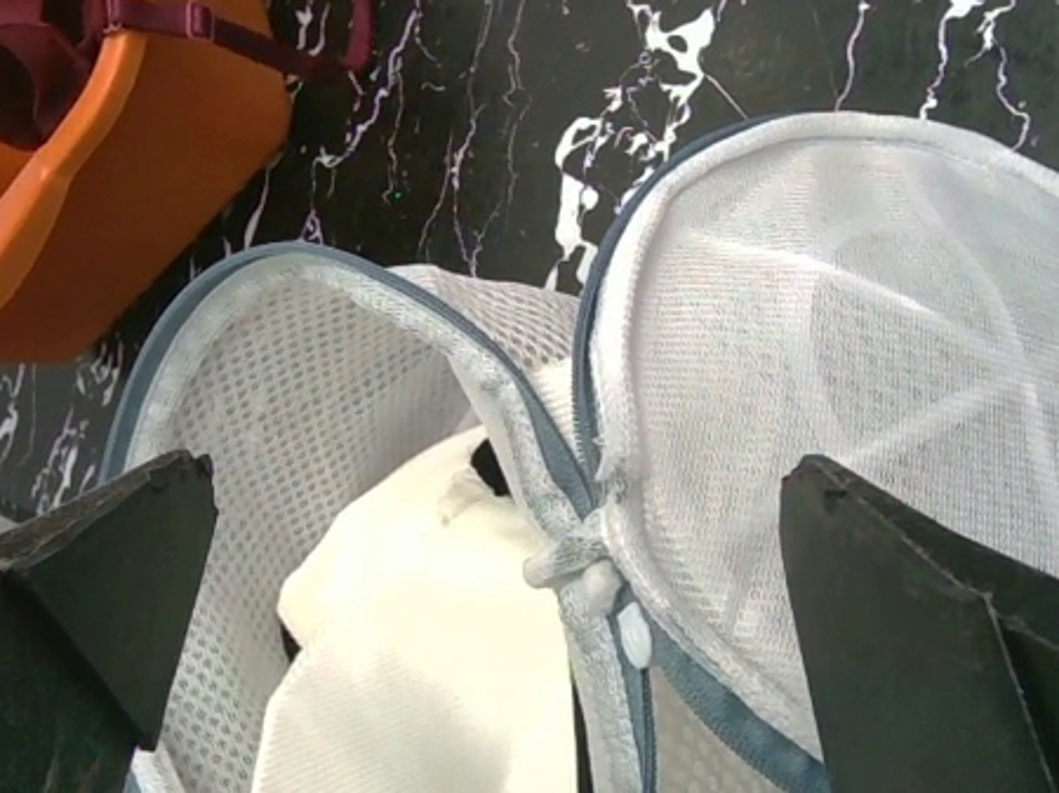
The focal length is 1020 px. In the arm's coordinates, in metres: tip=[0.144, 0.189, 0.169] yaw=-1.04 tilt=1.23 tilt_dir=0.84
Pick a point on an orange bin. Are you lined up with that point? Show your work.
Orange bin: at (10, 241)
Where the gripper would land if lowered straight down: (615, 493)
Error right in the picture ~ -0.304 m
Error up in the picture ~ 0.126 m
Picture right, in the arm's axes = (cos(yaw), sin(yaw)) = (cos(-1.04), sin(-1.04)) = (0.506, -0.862)
Picture up, in the arm's axes = (-sin(yaw), cos(yaw)) = (0.862, 0.506)
Move = error right * picture right + error up * picture up = -0.304 * (0.506, -0.862) + 0.126 * (0.862, 0.506) = (-0.045, 0.326) m
Goal = tip + move = (0.144, 0.189) + (-0.045, 0.326) = (0.099, 0.515) m
Length of the move = sqrt((-0.045)**2 + 0.326**2) = 0.329 m
Lined up (within 0.02 m)? 0.329 >= 0.02, so no
